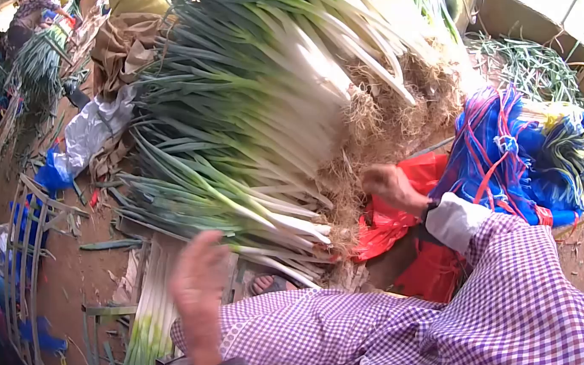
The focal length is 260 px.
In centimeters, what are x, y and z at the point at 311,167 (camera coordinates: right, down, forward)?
(5.7, -4.3, 75.3)

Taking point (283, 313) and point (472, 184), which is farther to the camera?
point (472, 184)

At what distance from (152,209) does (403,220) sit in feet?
2.92

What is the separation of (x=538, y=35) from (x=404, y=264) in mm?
1350

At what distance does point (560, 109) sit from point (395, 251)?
0.81 metres

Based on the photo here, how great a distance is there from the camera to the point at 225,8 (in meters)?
0.72

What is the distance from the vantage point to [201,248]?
12.24 inches

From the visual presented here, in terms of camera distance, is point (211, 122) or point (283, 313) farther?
point (211, 122)

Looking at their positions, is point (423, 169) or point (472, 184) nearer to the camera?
point (472, 184)

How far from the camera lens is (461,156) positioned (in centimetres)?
59.9

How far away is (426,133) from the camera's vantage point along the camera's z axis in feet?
2.92

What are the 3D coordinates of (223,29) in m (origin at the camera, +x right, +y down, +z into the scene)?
(-0.246, -0.498, 0.745)

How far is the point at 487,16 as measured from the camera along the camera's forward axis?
0.83 metres

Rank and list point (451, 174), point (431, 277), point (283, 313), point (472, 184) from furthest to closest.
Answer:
point (431, 277)
point (451, 174)
point (472, 184)
point (283, 313)

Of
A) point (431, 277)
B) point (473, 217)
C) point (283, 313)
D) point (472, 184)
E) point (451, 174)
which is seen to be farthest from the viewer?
point (431, 277)

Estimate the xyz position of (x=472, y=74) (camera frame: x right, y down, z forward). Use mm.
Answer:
(796, -462, 882)

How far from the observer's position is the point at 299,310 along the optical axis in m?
0.45

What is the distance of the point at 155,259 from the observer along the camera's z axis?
0.71m

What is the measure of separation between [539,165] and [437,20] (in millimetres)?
688

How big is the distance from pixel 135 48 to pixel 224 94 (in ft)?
2.23

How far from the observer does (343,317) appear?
425mm

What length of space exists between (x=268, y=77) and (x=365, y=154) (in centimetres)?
36.1

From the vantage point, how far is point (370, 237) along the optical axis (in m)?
0.81
